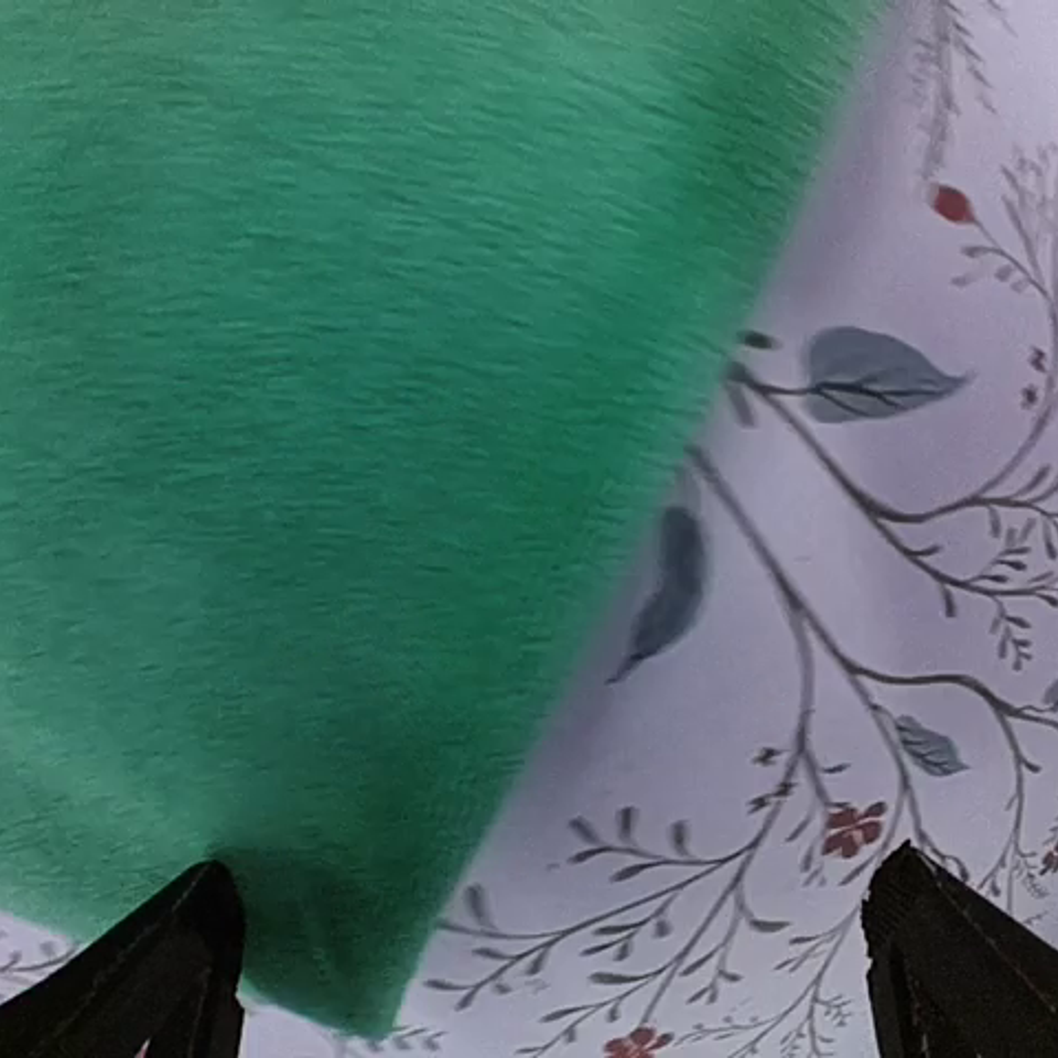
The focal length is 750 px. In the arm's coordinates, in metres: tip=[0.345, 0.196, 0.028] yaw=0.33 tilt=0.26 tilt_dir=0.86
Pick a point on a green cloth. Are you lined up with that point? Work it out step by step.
Green cloth: at (285, 336)
Spot straight below the gripper: (521, 807)
Error right in the image ≈ -0.026 m
Error up in the image ≈ 0.075 m
Image right, in the arm's axes = (cos(yaw), sin(yaw)) = (cos(0.33), sin(0.33)) = (0.946, 0.324)
Image up, in the arm's axes = (-sin(yaw), cos(yaw)) = (-0.324, 0.946)
Move = error right × image right + error up × image up = -0.026 × (0.946, 0.324) + 0.075 × (-0.324, 0.946) = (-0.049, 0.063) m
Target = tip + move = (0.345, 0.196) + (-0.049, 0.063) = (0.296, 0.259) m
Distance to move = √((-0.049)² + 0.063²) = 0.080 m
Lined up (within 0.02 m)? 0.080 ≥ 0.02, so no
